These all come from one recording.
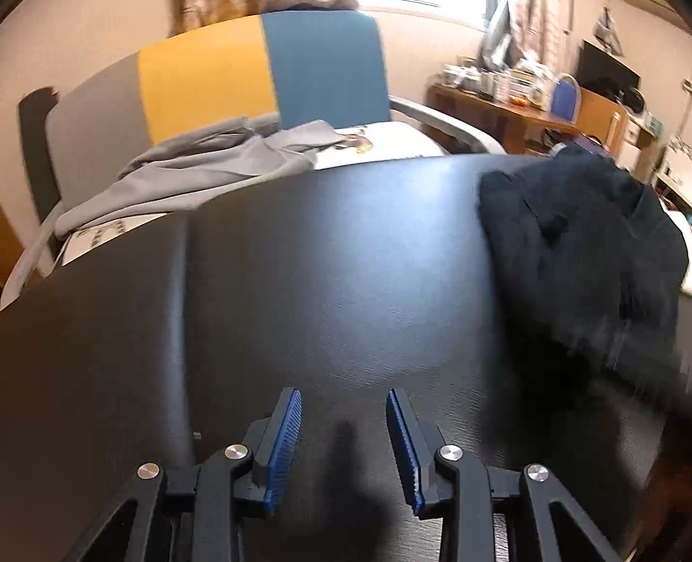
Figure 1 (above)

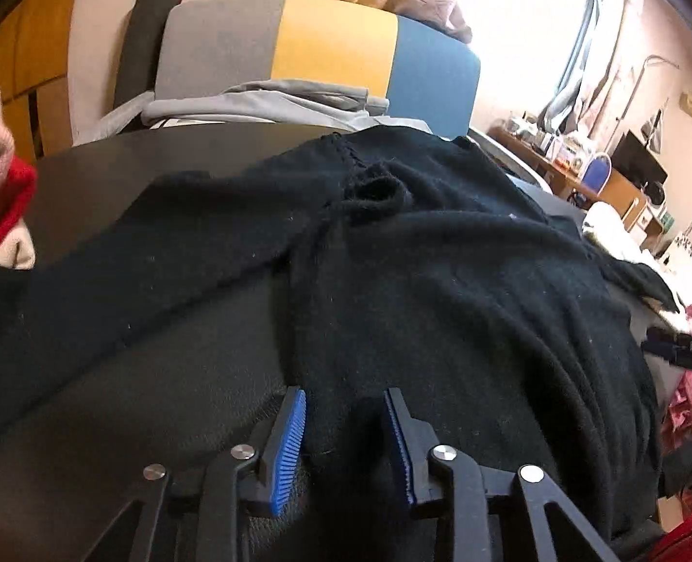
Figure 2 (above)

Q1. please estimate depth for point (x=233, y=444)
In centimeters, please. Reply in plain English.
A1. The depth is 9.5 centimeters.

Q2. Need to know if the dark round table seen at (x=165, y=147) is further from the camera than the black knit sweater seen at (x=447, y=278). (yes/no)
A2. yes

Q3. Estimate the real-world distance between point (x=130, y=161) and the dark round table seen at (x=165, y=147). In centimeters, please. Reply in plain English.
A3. ~4.9 centimeters

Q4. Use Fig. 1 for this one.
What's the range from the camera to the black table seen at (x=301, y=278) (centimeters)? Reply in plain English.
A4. 26.1 centimeters or so.

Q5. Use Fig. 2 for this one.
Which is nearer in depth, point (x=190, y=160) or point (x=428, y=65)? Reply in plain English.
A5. Point (x=190, y=160) is closer.

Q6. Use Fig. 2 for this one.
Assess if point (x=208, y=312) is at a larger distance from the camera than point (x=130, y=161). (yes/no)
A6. no

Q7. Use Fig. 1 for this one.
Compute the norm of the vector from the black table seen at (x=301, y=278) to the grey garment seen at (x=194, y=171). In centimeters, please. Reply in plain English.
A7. ~52.5 centimeters

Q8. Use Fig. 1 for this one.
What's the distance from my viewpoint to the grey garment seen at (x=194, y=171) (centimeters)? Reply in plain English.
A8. Somewhere near 59.9 centimeters.

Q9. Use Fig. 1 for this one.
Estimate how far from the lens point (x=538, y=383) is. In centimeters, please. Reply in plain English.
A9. 17.6 centimeters.

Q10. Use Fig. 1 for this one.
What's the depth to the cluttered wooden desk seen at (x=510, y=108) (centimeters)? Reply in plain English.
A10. It's roughly 87.6 centimeters from the lens.

